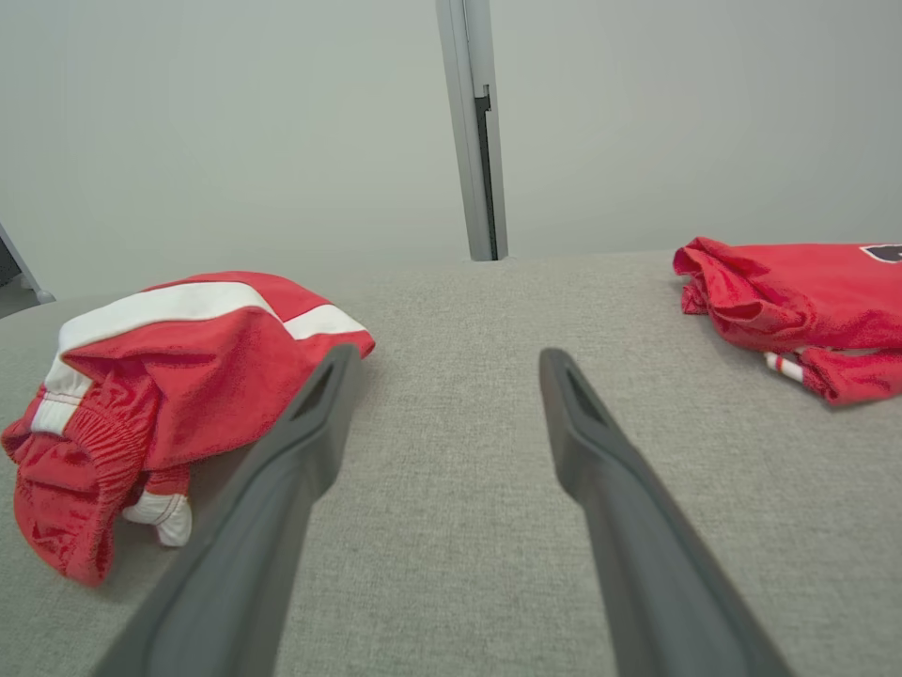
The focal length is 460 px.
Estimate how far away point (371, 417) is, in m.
0.271
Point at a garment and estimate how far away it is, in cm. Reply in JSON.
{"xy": [182, 365], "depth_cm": 20.1}
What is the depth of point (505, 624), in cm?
17.1
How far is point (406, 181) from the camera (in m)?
0.726
